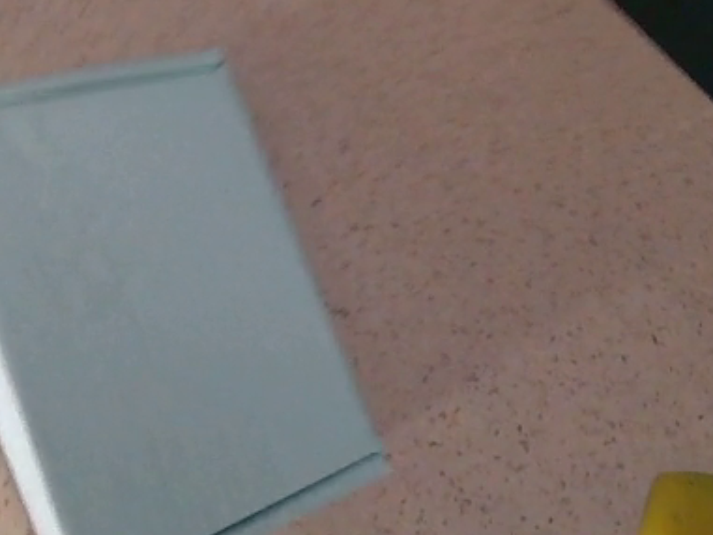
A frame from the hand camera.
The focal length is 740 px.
[INFO] the spot at (188, 290) range from camera: 221 mm
[INFO] the spot at (652, 240) depth estimate: 413 mm
[INFO] range to the spot at (517, 298): 350 mm
